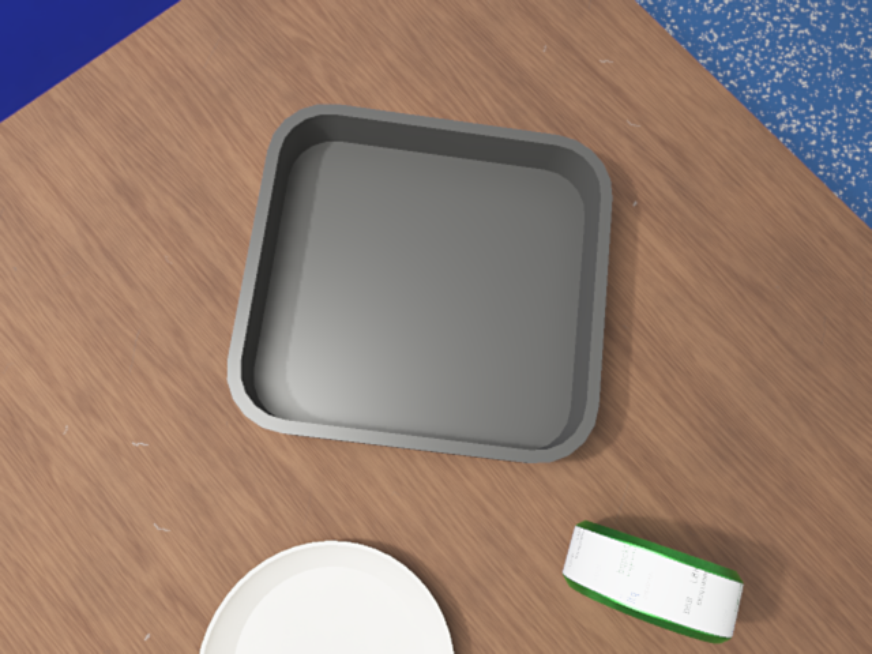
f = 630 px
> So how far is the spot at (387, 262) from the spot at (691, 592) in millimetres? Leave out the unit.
244
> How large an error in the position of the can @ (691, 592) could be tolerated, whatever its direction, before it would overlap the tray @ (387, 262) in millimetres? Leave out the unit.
35
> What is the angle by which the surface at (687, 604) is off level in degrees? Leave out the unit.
2
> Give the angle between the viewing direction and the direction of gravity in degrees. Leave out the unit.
12
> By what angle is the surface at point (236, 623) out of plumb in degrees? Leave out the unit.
47
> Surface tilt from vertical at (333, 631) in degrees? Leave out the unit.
90
